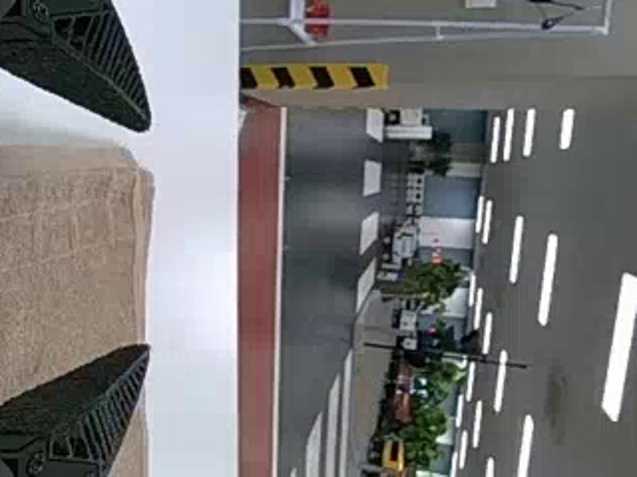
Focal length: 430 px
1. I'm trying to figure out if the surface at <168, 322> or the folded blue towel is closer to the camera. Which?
I can't tell, because I don't see any folded blue towel.
2. Give the pixel coordinates of the towel.
<56, 269>
3. Which object has the greater depth, the surface at <269, 412> or the surface at <309, 334>?
the surface at <309, 334>
